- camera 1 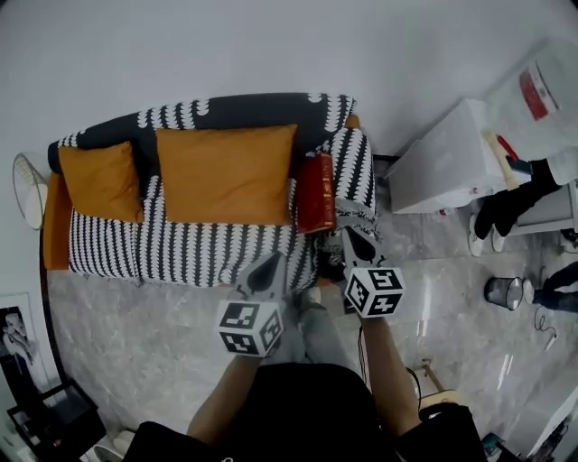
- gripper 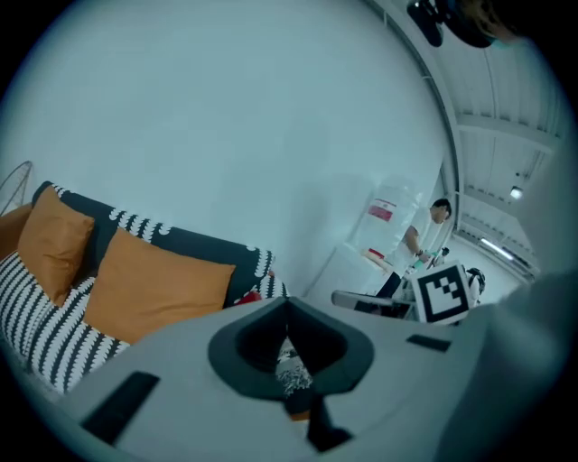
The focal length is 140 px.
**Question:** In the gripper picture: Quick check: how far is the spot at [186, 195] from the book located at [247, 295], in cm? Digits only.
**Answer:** 50.3

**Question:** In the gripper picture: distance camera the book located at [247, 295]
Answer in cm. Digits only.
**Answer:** 57.3

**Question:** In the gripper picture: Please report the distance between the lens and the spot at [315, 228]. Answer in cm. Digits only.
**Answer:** 73.7

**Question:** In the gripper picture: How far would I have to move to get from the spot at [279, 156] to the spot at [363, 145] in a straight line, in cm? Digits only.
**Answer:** 50.4

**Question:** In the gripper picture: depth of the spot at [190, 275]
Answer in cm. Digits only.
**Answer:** 40.0

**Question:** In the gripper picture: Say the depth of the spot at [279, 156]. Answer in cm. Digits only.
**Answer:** 53.3

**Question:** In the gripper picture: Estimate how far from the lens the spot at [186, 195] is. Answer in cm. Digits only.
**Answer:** 46.2

